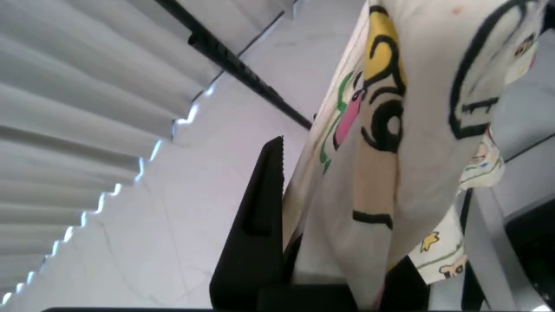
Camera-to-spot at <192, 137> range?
about 1.54 metres
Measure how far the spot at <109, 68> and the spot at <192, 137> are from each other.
about 0.50 metres
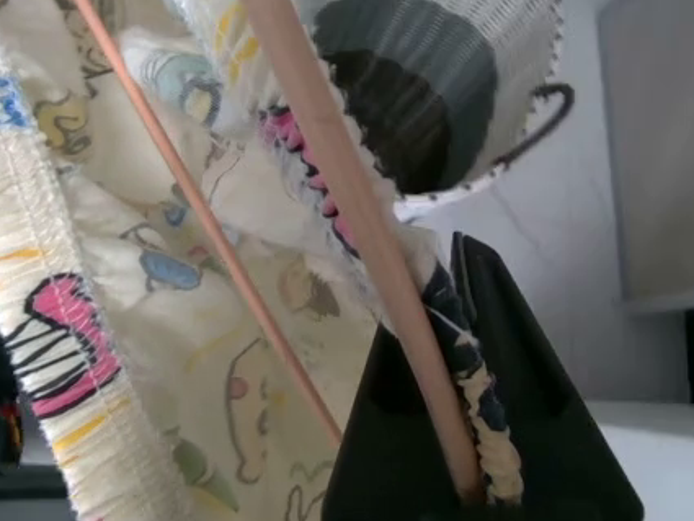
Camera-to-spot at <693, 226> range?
about 1.09 metres
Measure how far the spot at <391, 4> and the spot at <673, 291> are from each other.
about 0.86 metres
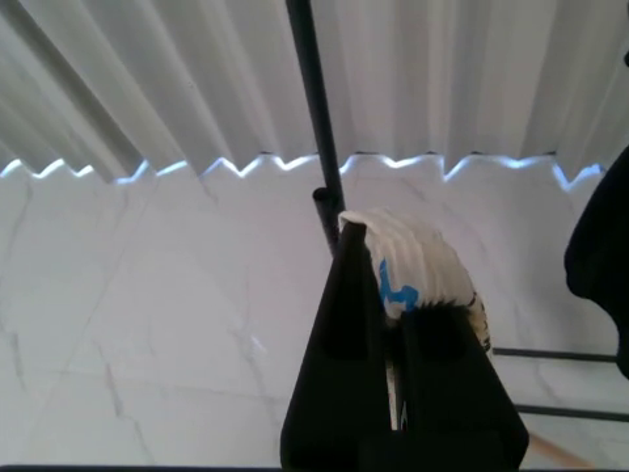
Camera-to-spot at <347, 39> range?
about 1.22 metres
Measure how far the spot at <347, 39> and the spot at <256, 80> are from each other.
about 0.34 metres
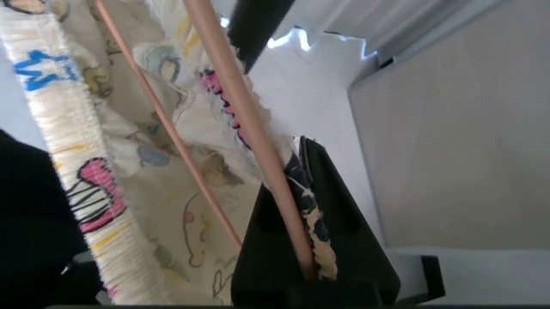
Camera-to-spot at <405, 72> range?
about 1.15 metres
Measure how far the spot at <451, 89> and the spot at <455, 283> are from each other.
about 0.83 metres
